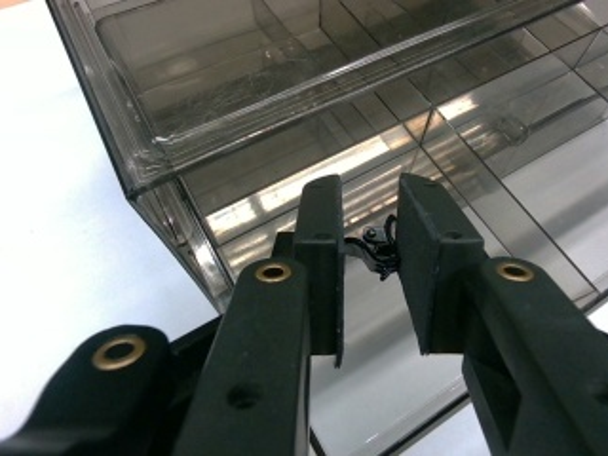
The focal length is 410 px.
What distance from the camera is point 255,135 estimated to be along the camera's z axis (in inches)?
3.85

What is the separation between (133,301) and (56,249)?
5.1 cm

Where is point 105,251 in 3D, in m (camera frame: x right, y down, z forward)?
(-0.095, 0.012, 0.208)

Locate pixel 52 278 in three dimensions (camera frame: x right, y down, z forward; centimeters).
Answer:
(-11.7, 2.4, 20.3)

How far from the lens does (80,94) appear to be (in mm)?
261

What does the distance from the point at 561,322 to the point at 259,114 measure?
0.077 meters

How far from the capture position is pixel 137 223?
214 millimetres

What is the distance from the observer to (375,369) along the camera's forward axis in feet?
0.565

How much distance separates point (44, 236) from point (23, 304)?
3.5cm

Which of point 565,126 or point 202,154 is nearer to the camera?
point 202,154

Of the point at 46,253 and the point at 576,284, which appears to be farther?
the point at 46,253

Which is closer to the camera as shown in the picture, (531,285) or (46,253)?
(531,285)

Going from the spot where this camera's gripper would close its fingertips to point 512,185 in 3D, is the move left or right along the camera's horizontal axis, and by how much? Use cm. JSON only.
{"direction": "right", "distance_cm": 9.1}

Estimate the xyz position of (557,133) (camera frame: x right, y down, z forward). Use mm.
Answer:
(133, -49, 205)

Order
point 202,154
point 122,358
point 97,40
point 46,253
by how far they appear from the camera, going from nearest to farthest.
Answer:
point 122,358, point 202,154, point 97,40, point 46,253

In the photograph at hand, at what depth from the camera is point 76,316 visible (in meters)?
0.193

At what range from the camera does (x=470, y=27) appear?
11.3cm

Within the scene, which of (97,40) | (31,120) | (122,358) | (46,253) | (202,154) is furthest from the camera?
(31,120)

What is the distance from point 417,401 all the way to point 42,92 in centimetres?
27.4

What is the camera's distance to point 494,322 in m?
0.065

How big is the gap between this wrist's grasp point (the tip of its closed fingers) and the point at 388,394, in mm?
89

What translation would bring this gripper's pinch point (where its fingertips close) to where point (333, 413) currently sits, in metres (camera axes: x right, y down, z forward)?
(-0.008, 0.073, 0.055)

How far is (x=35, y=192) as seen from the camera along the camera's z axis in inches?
8.94

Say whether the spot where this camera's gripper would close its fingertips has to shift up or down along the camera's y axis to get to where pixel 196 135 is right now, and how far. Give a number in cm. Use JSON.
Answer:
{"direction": "up", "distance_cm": 2.3}

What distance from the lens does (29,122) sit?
251 millimetres

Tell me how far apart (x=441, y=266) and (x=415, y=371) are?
109 millimetres

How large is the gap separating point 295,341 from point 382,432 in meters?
0.124
